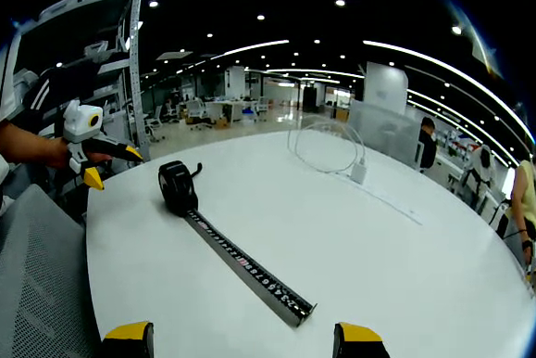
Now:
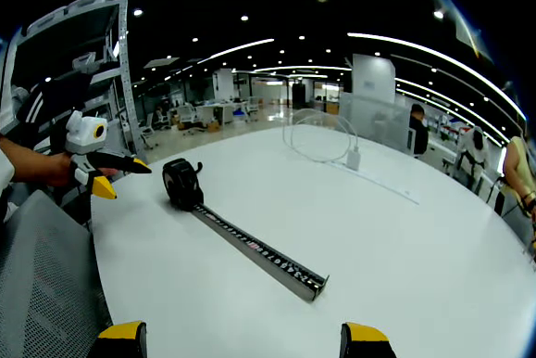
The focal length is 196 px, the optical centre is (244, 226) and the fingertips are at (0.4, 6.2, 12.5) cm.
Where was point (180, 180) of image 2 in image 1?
[175, 184]
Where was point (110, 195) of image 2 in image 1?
[98, 186]
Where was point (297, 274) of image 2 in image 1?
[284, 297]
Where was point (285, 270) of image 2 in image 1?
[272, 292]
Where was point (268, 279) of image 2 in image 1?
[255, 298]
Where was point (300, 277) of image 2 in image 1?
[287, 301]
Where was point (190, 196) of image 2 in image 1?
[184, 201]
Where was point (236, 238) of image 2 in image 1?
[226, 252]
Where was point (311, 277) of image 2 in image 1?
[298, 302]
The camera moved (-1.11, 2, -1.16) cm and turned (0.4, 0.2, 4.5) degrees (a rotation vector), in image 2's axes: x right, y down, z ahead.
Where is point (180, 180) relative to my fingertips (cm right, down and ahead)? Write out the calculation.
In image 1: (175, 184)
Lens distortion: small
With the camera's turn undone = (175, 184) rotated by (-0.4, -0.2, -4.5) degrees = (171, 191)
Parallax in y = 191 - 180 = 11 px
Pixels from centre = 191 - 226 = -35 px
Depth = (focal length × move down - pixels from centre × move ahead) / parallax = (196 × 2 - (-35) × (-1.16)) / 11 = (392 - 40.6) / 11 = 351.4 / 11 = 31.9 cm
Right of the camera ≈ -11.0 cm
Down from the camera ≈ -8.0 cm
Offset = (right, down, depth) - fingertips = (-11.0, -8.0, 31.9) - (0.4, 6.2, 12.5) = (-11.4, -14.2, 19.4) cm
Would closing now pinch that exact spot? no
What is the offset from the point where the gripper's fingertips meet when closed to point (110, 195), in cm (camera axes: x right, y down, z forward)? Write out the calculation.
In image 1: (98, 186)
Lens distortion: too large to triangulate
Depth ≈ 23.3 cm
Right of the camera ≈ -19.4 cm
Down from the camera ≈ -4.6 cm
Offset = (right, down, depth) - fingertips = (-19.4, -4.6, 23.3) - (0.4, 6.2, 12.5) = (-19.8, -10.8, 10.8) cm
Would closing now pinch that exact spot? no
